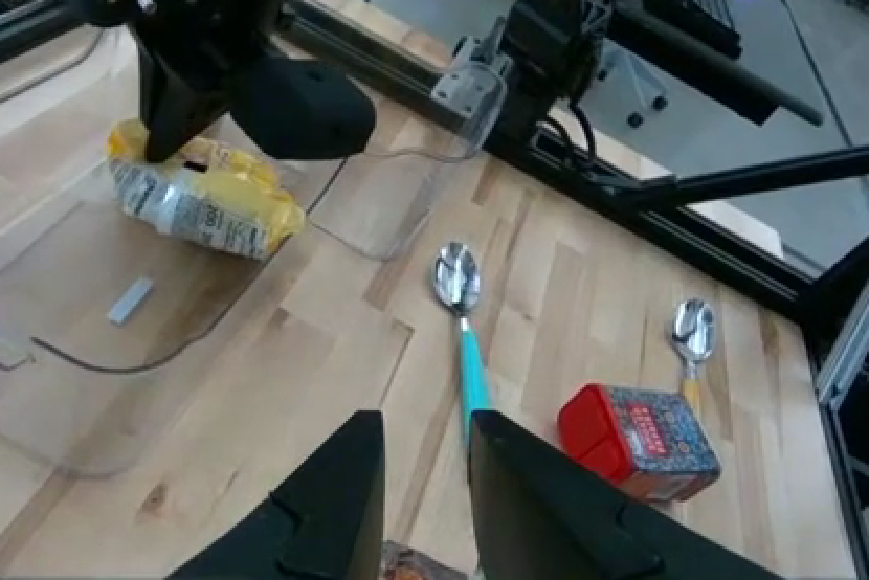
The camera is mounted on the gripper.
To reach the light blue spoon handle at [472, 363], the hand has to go right.
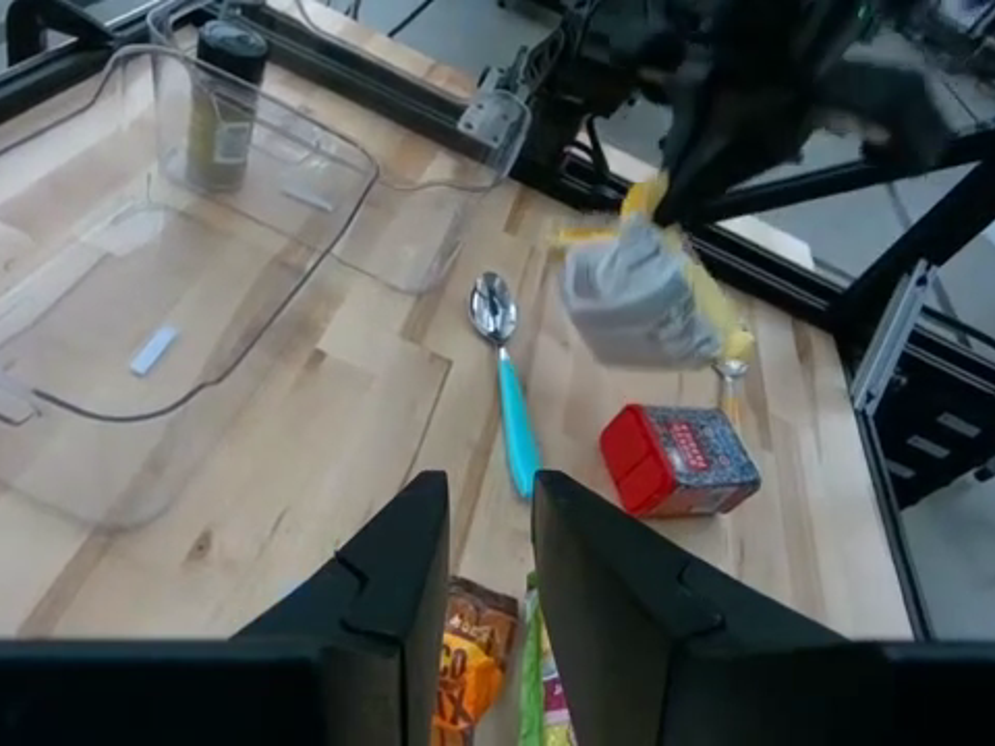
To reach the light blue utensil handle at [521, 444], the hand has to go right.
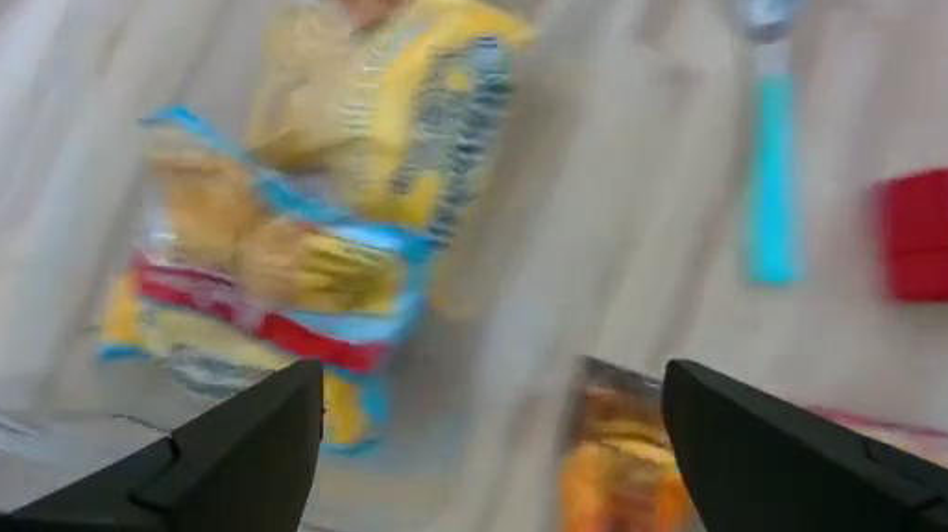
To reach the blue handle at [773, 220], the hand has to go right.
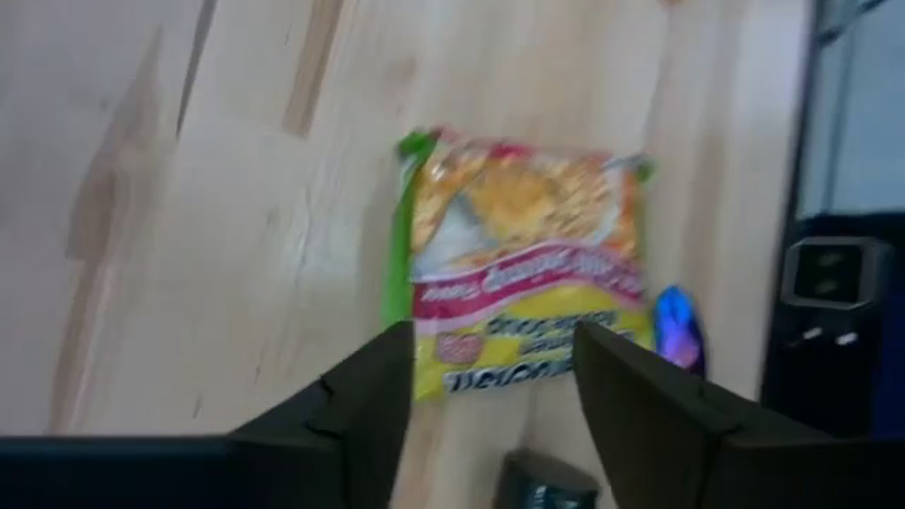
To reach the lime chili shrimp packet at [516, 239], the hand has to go right.
